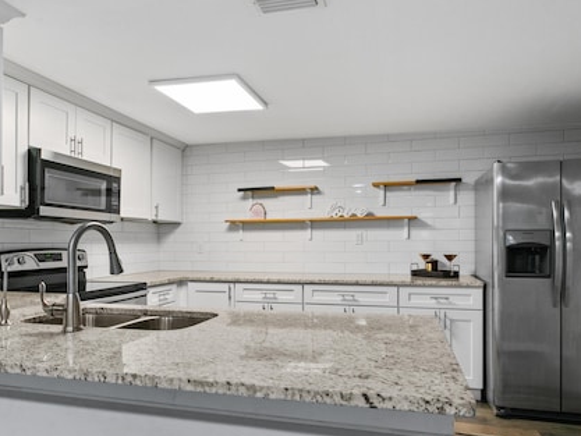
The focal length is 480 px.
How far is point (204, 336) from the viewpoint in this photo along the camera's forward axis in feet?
4.80

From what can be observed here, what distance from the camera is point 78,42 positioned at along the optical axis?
2.41 metres

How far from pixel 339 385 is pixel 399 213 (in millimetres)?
3507

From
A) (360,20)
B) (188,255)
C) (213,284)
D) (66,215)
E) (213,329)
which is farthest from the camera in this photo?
(188,255)

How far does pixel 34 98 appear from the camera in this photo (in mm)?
2884

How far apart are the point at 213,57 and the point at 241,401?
1969 millimetres

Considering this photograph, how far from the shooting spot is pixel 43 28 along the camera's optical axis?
2.26m

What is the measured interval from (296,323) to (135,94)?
7.19ft

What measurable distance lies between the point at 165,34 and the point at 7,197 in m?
1.28

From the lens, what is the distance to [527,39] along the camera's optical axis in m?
2.36

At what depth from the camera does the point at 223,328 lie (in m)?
1.62

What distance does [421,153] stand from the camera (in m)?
4.31

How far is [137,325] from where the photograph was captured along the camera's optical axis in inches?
74.3

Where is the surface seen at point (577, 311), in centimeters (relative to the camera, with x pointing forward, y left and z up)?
(314, -187, -61)

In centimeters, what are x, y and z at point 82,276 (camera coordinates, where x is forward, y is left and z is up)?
(357, 154, -44)

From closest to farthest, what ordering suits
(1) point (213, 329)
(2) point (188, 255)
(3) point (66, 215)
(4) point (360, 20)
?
(1) point (213, 329) < (4) point (360, 20) < (3) point (66, 215) < (2) point (188, 255)

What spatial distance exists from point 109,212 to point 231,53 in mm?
1574

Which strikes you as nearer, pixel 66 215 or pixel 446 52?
pixel 446 52

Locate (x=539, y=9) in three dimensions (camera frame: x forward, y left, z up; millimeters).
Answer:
(2054, -1036, 867)

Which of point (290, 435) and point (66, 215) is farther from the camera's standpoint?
point (66, 215)

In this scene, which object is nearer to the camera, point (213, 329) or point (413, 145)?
point (213, 329)

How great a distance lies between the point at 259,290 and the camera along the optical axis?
3.94 metres

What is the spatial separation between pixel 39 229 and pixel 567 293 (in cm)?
357
